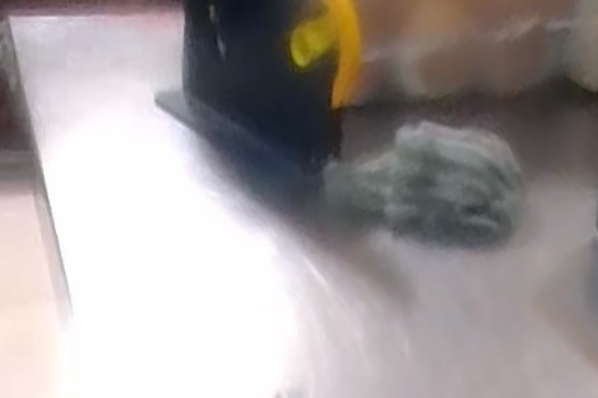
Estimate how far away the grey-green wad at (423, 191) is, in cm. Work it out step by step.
Opposite edges: (325, 170), (522, 200)
True span ~ 13.8 cm
Span in the image = sqrt((522 - 325)**2 + (200 - 170)**2) = 199 px
Focal length ~ 950 px
Distance = focal length * true span / span in the image = 950 * 13.8 / 199 = 65.9 cm
